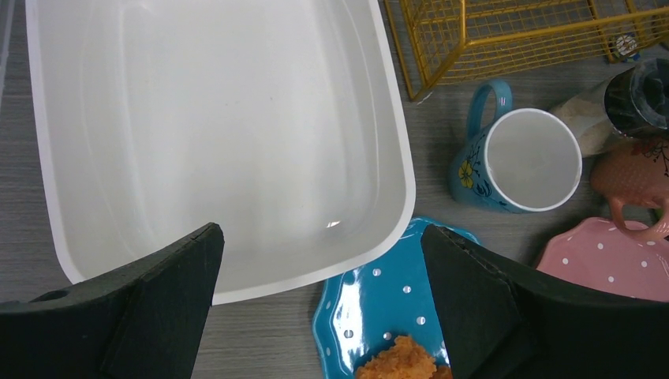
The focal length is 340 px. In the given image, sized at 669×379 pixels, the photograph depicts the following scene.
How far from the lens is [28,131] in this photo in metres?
0.329

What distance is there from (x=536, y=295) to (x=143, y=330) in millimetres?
90

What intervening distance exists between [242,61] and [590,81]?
0.398m

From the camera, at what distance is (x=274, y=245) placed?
0.332 meters

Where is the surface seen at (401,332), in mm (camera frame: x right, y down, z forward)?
(65, 136, 325)

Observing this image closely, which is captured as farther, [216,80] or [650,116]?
[216,80]

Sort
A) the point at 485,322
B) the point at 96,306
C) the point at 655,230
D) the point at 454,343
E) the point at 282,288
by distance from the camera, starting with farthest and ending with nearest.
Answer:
the point at 655,230 > the point at 282,288 > the point at 454,343 > the point at 485,322 > the point at 96,306

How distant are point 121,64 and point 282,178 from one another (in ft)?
0.654

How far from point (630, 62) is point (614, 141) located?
0.556ft

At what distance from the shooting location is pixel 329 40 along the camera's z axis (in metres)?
0.363

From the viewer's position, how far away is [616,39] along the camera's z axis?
1.316ft

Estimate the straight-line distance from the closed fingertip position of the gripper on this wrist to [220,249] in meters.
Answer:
0.046

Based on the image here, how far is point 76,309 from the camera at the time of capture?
0.060m

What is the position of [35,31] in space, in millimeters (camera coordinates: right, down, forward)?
(-231, -123, 260)

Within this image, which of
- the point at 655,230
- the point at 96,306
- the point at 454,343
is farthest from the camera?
the point at 655,230

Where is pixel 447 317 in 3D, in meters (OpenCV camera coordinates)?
(0.040, 0.045, 0.121)

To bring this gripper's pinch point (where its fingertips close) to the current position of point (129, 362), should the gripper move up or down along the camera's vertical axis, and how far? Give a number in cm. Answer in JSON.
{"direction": "down", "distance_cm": 2.0}

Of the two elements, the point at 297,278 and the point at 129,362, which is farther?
the point at 297,278

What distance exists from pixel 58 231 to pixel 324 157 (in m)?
0.225

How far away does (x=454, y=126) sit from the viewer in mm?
371

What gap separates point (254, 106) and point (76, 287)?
291 millimetres

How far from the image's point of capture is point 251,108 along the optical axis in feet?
1.147

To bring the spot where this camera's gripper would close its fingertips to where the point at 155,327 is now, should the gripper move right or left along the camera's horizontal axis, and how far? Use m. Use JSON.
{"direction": "left", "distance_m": 0.043}

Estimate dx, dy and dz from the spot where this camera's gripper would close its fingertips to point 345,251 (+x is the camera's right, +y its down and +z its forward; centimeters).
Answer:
(1.3, 3.2, 13.2)

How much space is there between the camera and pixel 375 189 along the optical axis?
332 mm

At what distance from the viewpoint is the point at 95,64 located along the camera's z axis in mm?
321
